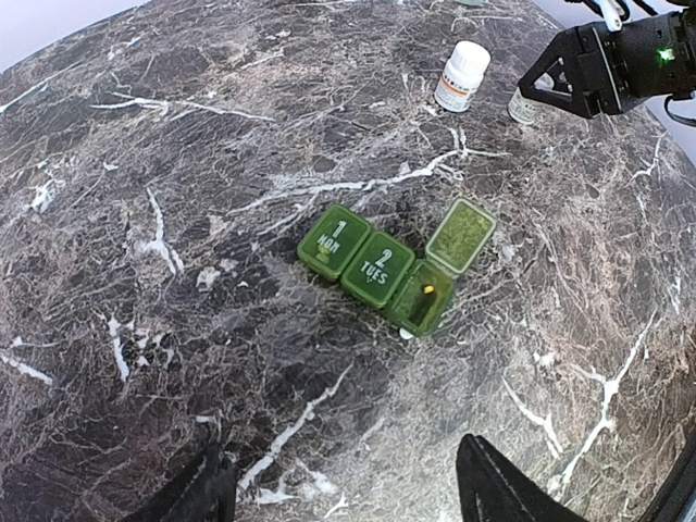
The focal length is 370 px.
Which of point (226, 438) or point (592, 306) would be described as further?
point (592, 306)

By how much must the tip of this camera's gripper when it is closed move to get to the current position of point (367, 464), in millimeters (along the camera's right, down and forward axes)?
(13, 56, 90)

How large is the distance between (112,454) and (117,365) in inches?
2.06

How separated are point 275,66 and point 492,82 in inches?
8.41

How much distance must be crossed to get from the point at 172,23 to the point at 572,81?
38.1 cm

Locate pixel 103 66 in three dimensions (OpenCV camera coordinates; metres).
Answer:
(-0.229, -0.191, 0.279)

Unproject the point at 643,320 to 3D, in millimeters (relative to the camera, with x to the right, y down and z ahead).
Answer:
(258, 49, 241)

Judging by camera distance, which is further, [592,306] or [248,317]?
[592,306]

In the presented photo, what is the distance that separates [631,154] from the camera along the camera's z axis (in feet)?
1.066

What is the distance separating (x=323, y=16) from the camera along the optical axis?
338mm

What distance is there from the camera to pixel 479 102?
0.309 metres

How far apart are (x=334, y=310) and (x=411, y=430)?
0.082 meters

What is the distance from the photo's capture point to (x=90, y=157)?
9.36 inches

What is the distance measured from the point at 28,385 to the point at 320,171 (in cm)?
24.5

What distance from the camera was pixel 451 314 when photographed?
22.4 centimetres

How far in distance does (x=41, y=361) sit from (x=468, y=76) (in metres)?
0.367

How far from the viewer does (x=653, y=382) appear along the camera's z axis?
0.220m

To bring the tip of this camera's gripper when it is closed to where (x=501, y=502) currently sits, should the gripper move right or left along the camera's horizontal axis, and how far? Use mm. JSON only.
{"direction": "right", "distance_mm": 31}

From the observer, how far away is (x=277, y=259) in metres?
0.224

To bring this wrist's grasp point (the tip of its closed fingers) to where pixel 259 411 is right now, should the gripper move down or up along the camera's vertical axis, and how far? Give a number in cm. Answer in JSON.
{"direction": "down", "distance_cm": 2.6}

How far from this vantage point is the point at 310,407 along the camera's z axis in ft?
0.632

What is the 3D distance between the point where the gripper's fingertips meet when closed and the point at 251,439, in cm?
11.0

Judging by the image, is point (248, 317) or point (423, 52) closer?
point (248, 317)

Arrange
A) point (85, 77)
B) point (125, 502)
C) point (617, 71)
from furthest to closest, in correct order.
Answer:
point (85, 77) → point (617, 71) → point (125, 502)

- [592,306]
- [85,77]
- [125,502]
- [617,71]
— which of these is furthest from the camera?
[85,77]

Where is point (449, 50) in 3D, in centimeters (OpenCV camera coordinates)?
(11.7, -22.5, 34.0)

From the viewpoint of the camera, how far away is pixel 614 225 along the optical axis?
0.903ft
